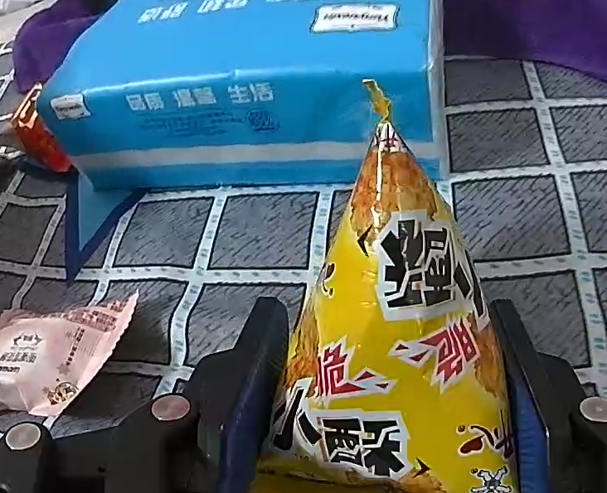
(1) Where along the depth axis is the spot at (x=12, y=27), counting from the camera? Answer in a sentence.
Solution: Measured from the camera, the spot at (x=12, y=27) is 0.418 meters away.
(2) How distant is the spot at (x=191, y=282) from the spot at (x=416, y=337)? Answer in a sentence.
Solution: The spot at (x=416, y=337) and the spot at (x=191, y=282) are 0.115 meters apart.
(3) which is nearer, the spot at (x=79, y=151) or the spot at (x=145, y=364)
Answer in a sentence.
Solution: Of the two, the spot at (x=79, y=151) and the spot at (x=145, y=364), the one nearest the camera is the spot at (x=145, y=364).
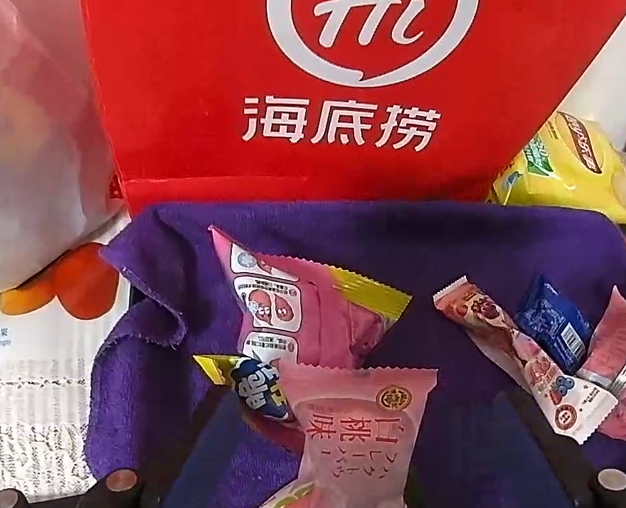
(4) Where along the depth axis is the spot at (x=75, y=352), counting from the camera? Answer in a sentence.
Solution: Measured from the camera, the spot at (x=75, y=352) is 0.209 meters away.
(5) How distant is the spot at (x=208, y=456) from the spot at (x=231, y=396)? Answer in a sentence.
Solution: The spot at (x=231, y=396) and the spot at (x=208, y=456) are 0.021 meters apart.
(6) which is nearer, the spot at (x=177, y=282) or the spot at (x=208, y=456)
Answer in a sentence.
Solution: Of the two, the spot at (x=177, y=282) and the spot at (x=208, y=456), the one nearest the camera is the spot at (x=208, y=456).
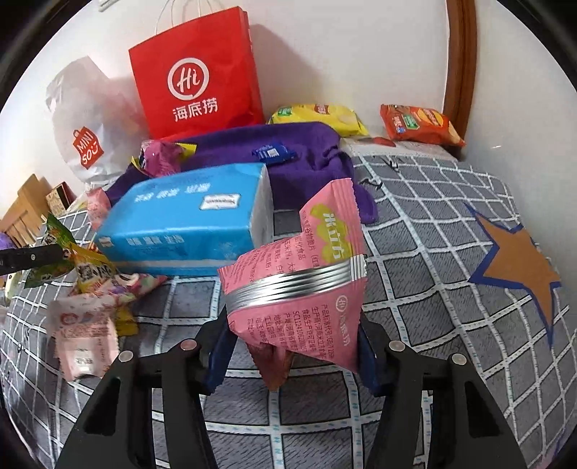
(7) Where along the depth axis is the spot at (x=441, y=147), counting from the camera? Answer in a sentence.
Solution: Measured from the camera, the spot at (x=441, y=147) is 0.370 meters away.
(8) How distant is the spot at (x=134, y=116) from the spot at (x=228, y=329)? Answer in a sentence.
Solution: The spot at (x=228, y=329) and the spot at (x=134, y=116) are 0.506 meters apart.
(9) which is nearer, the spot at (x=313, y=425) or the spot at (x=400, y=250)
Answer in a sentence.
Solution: Of the two, the spot at (x=313, y=425) and the spot at (x=400, y=250), the one nearest the camera is the spot at (x=313, y=425).
